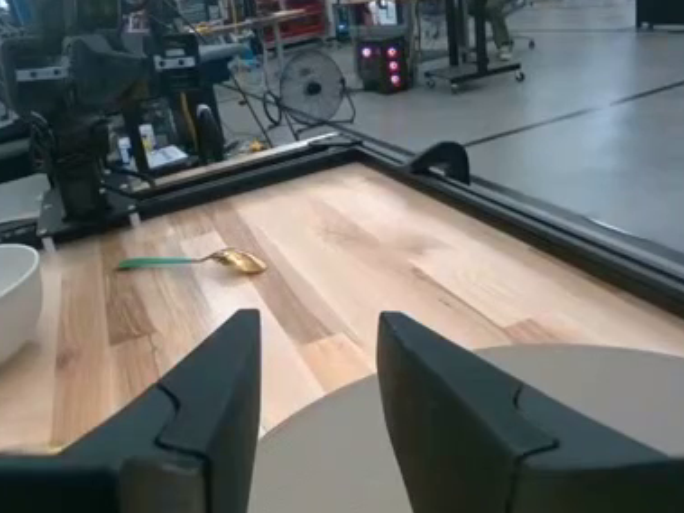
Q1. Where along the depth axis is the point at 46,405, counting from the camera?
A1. 39.6 cm.

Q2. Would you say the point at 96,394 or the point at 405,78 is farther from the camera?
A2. The more distant is the point at 405,78.

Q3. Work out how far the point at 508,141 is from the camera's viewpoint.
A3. About 346.7 cm.

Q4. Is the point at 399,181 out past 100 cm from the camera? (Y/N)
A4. N

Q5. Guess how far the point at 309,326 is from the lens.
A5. Its depth is about 45.1 cm.

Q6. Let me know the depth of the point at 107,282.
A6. Around 56.4 cm.

